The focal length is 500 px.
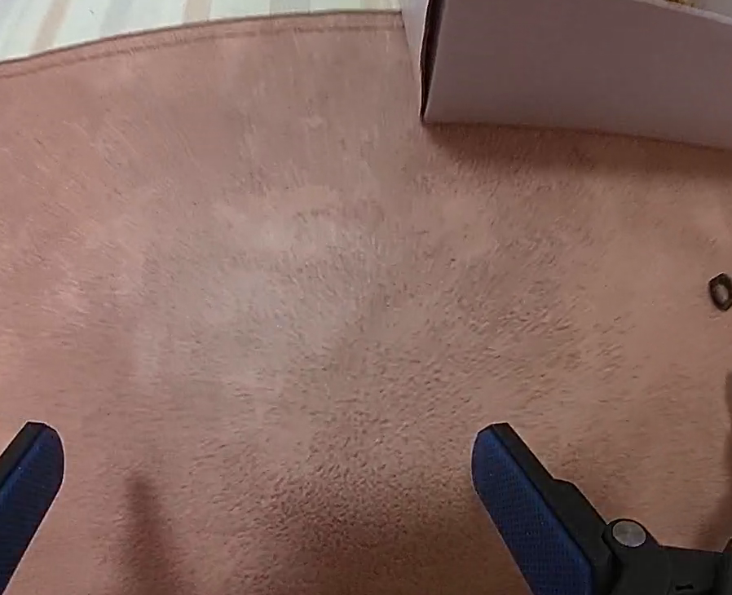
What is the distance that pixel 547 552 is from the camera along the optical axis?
8.0cm

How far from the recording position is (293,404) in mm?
144

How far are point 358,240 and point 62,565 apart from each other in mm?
146

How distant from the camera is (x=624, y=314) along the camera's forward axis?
0.510ft

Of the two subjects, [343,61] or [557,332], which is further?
[343,61]

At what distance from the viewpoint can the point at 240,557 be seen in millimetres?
130

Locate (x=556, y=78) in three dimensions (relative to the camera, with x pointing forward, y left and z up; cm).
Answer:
(14.4, -6.5, 6.9)

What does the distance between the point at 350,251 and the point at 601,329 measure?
0.088 meters

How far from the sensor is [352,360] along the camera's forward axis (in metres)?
0.148

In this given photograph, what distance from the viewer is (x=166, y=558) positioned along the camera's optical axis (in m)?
0.128

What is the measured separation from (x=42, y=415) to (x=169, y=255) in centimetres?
7.1

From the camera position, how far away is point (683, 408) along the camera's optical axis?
0.482 ft

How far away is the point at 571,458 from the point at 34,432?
0.148m

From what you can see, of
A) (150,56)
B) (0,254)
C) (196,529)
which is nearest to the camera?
(196,529)

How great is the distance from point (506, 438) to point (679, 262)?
0.111 metres

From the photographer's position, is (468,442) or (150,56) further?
(150,56)

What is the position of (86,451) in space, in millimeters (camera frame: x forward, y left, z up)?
(136, 86, -51)

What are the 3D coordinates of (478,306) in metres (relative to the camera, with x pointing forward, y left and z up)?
(0.154, -0.036, -0.003)

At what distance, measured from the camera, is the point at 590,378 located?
5.87 inches

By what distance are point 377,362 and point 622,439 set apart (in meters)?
0.086

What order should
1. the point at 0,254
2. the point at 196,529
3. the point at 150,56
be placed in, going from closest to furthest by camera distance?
1. the point at 196,529
2. the point at 0,254
3. the point at 150,56

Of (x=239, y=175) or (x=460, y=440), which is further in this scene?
(x=239, y=175)

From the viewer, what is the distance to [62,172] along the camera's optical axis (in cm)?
16.3
